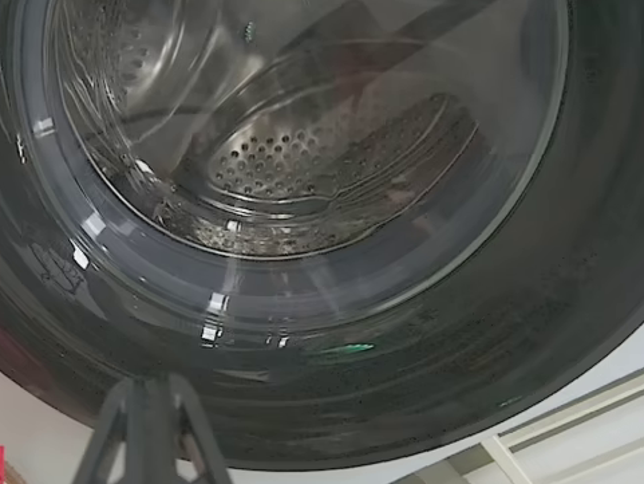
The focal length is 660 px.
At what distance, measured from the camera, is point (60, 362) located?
14.87 inches

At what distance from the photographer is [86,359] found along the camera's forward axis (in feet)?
1.249

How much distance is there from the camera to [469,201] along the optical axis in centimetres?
38.9

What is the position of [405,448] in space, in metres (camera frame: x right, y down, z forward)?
(0.050, 0.128, 0.416)

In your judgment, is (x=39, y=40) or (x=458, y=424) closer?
(x=39, y=40)

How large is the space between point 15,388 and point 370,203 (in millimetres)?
278

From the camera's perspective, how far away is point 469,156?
0.385 m

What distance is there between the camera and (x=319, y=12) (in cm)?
36.0

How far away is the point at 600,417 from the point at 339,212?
51.73 inches

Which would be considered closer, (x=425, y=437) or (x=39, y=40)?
(x=39, y=40)

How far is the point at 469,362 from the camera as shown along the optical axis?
0.398 meters

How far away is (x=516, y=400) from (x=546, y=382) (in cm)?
1.9

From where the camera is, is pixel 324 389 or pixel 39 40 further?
pixel 324 389

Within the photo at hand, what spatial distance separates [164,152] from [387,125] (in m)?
0.130

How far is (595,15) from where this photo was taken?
33.0cm

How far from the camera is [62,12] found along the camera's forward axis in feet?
1.112

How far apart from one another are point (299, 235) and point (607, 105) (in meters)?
0.172

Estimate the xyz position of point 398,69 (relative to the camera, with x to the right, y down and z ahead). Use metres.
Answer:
(0.039, -0.092, 0.373)

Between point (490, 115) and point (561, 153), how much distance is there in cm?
4.0

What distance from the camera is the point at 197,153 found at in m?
0.392

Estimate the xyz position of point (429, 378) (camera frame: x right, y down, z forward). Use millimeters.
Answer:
(61, 81, 403)
